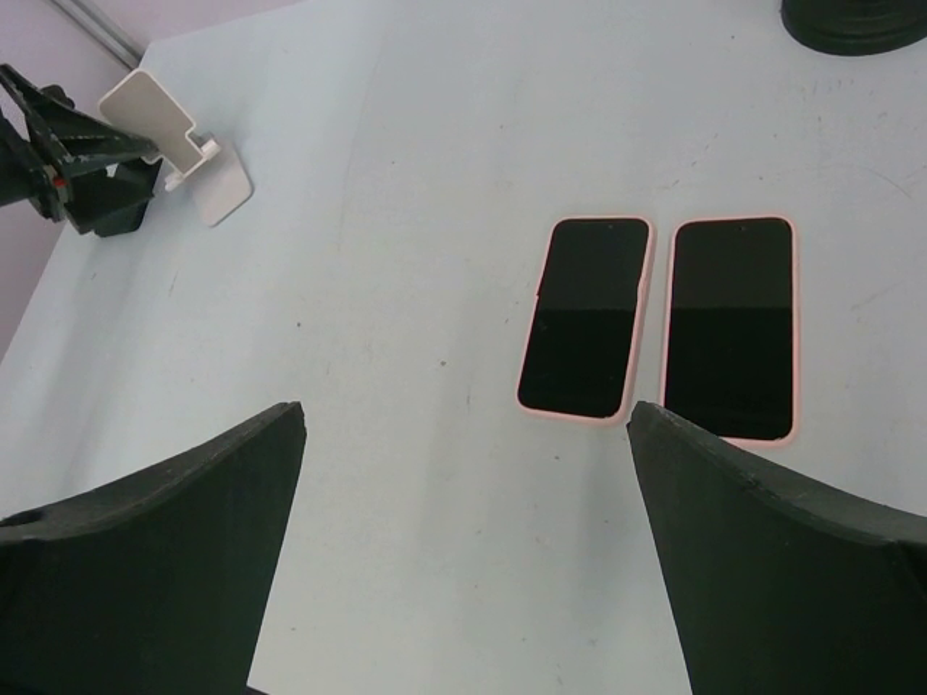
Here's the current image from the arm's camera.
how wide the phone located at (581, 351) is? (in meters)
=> Somewhere near 0.074 meters.
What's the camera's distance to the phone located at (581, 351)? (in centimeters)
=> Estimated at 37.7 centimeters.
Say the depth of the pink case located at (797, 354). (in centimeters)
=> About 32.5 centimeters.
